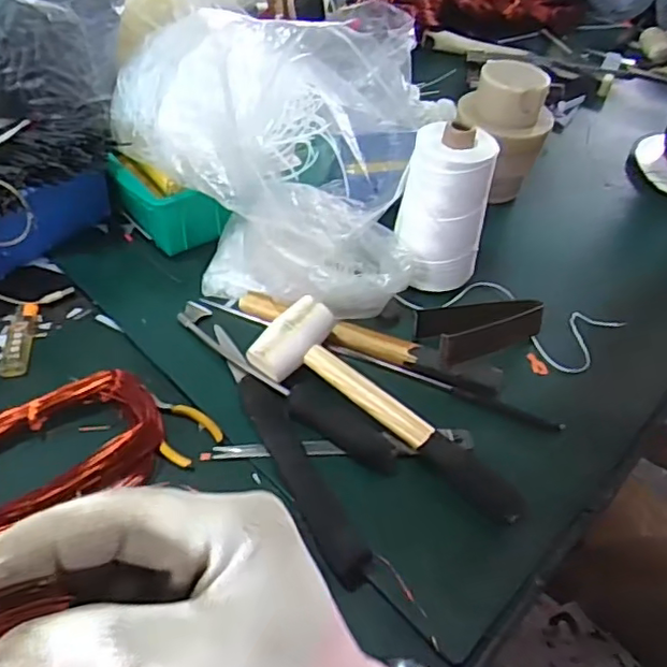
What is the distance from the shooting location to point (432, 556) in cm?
47.9

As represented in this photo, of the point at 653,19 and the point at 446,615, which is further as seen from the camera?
the point at 653,19

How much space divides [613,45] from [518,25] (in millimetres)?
195

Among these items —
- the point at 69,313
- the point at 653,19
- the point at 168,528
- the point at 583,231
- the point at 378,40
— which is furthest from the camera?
the point at 653,19

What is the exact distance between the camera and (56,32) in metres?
0.634

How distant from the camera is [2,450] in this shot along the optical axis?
0.530 meters

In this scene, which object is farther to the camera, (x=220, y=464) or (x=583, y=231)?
(x=583, y=231)

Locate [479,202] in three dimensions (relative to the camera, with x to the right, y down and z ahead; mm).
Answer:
(145, -130, 634)

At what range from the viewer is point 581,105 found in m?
1.075

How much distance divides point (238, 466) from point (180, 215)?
0.928 feet

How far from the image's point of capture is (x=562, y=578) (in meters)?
1.132

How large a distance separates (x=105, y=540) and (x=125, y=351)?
0.437m

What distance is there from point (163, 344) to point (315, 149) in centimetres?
28.5

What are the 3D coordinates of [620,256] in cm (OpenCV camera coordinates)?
(42.0, -11.4, 93.5)

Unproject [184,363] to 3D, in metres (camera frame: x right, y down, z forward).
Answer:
(-0.137, 0.027, 0.595)

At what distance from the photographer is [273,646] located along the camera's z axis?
0.186 meters

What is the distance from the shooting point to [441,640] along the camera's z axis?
0.440m

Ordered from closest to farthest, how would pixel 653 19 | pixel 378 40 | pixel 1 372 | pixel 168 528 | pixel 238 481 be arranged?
pixel 168 528 < pixel 238 481 < pixel 1 372 < pixel 378 40 < pixel 653 19

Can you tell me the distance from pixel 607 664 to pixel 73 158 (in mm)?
1131

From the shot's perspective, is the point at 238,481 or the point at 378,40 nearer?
the point at 238,481

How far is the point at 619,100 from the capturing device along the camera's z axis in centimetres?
121.7

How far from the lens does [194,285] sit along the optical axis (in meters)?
0.658

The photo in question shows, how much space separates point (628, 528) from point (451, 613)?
2.054 ft
